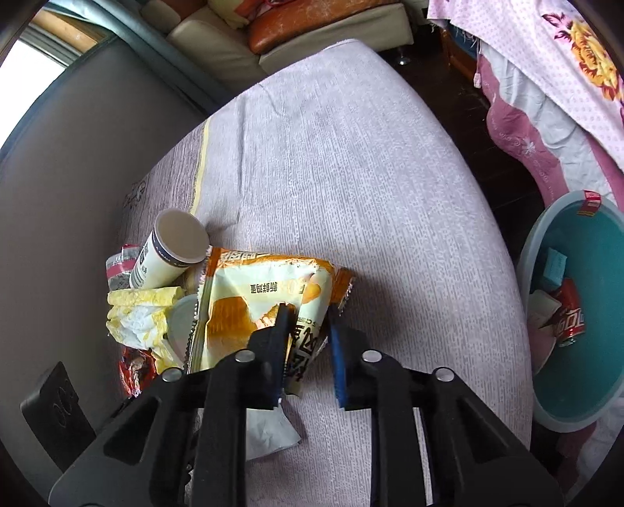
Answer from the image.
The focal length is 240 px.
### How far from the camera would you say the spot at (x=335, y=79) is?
21.4 centimetres

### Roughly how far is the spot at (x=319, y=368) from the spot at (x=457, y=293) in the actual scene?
9.6 centimetres

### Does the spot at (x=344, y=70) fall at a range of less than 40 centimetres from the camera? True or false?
True

